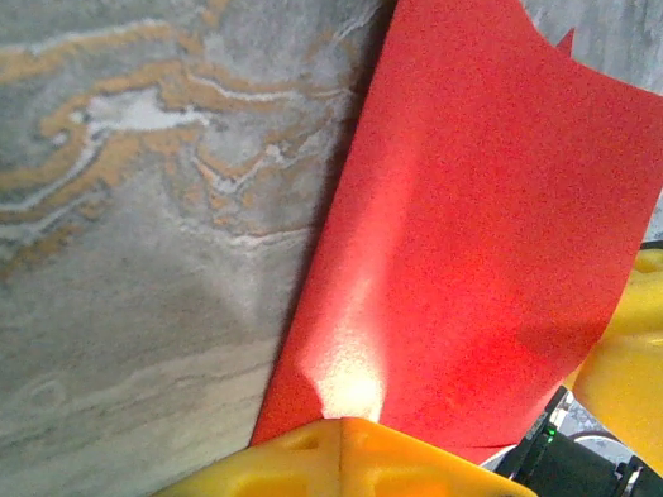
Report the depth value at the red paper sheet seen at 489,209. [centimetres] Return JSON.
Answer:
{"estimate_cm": 9.2}
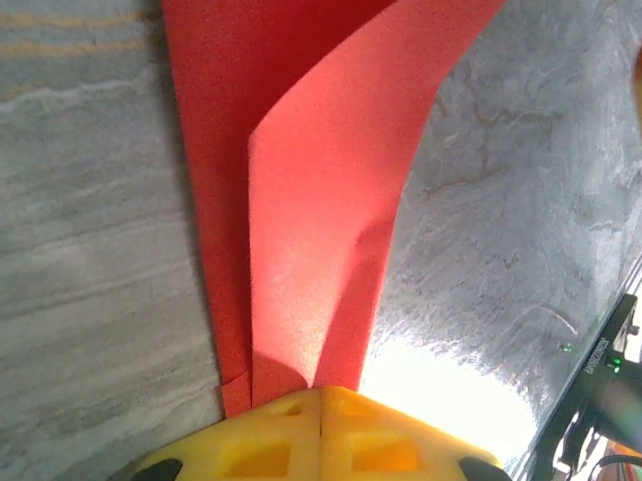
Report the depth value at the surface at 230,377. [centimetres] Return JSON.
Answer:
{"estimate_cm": 7.4}
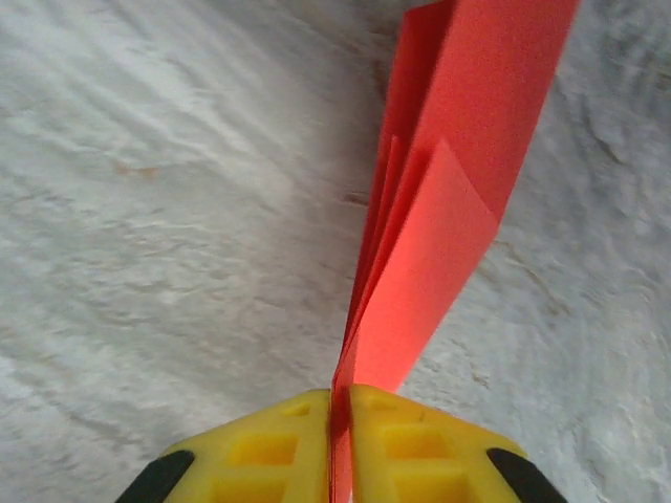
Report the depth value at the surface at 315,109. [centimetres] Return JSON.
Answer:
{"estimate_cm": 14.0}
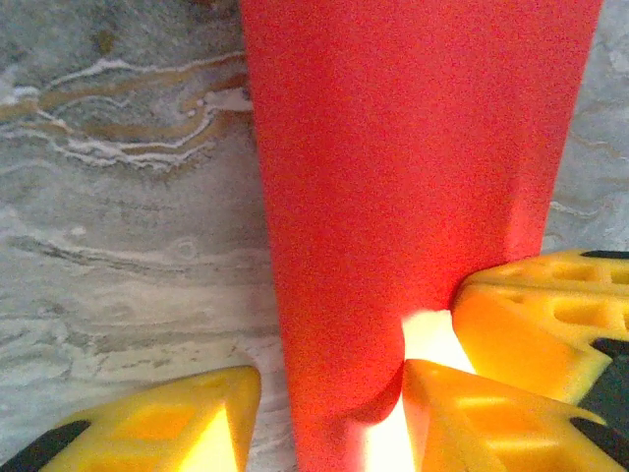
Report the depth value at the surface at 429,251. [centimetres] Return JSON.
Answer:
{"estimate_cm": 9.5}
